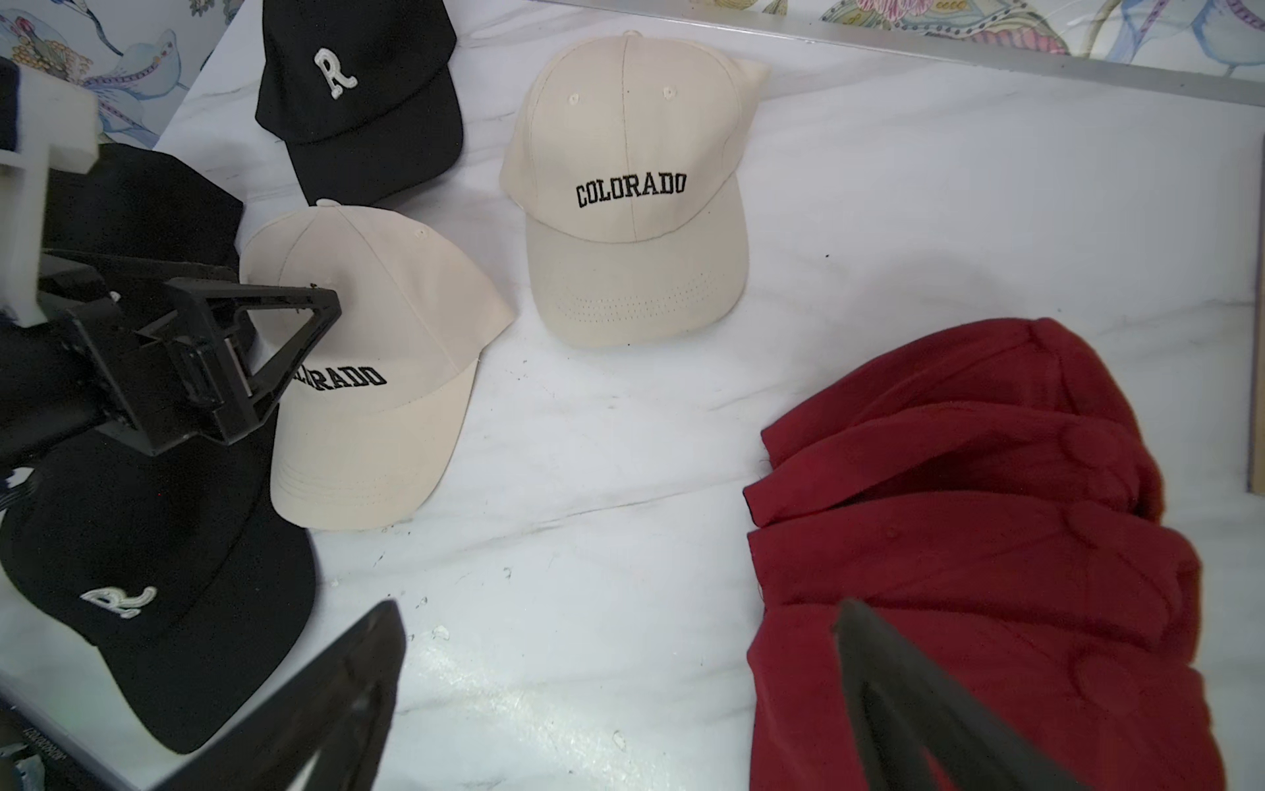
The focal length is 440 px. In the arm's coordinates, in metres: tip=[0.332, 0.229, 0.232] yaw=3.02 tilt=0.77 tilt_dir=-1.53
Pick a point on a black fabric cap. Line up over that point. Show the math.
Black fabric cap: at (384, 130)
Spot straight below the gripper: (668, 559)
Offset right in the picture ~ -0.242 m
Offset up in the picture ~ 0.334 m
Picture right, in the arm's axes = (cos(yaw), sin(yaw)) = (cos(3.02), sin(3.02)) = (-0.993, 0.121)
Picture up, in the arm's axes = (-sin(yaw), cos(yaw)) = (-0.121, -0.993)
Move = offset right * picture right + offset up * picture up = -0.242 * (-0.993, 0.121) + 0.334 * (-0.121, -0.993) = (0.200, -0.361) m
New position = tip + move = (0.332, 0.229) + (0.200, -0.361) = (0.532, -0.132) m
Distance to move = sqrt(0.200**2 + (-0.361)**2) = 0.413 m
Already lined up (within 0.02 m)? 0.413 >= 0.02, so no
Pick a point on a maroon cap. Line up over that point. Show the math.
Maroon cap: at (999, 360)
Spot straight below the gripper: (668, 559)
Offset right in the picture ~ 0.168 m
Offset up in the picture ~ 0.093 m
Picture right, in the arm's axes = (cos(yaw), sin(yaw)) = (cos(3.02), sin(3.02)) = (-0.993, 0.121)
Picture up, in the arm's axes = (-sin(yaw), cos(yaw)) = (-0.121, -0.993)
Move = offset right * picture right + offset up * picture up = 0.168 * (-0.993, 0.121) + 0.093 * (-0.121, -0.993) = (-0.178, -0.072) m
New position = tip + move = (0.332, 0.229) + (-0.178, -0.072) = (0.154, 0.157) m
Distance to move = sqrt((-0.178)**2 + (-0.072)**2) = 0.192 m
Already lined up (within 0.02 m)? 0.192 >= 0.02, so no
